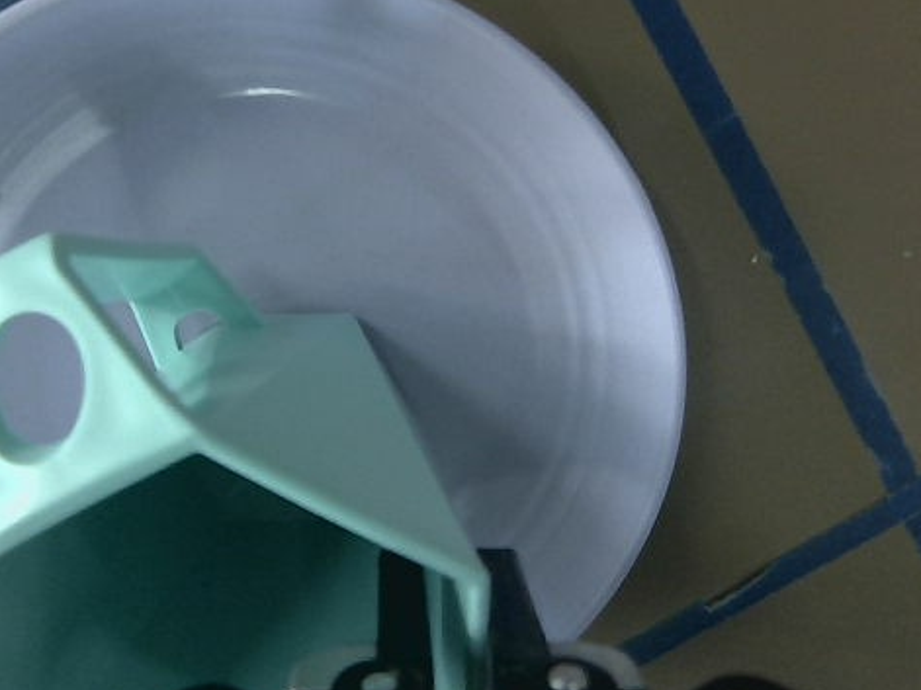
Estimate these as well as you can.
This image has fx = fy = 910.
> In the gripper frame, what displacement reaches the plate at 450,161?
right by 0.4 cm; up by 7.9 cm; forward by 6.5 cm
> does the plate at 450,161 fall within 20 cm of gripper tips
yes
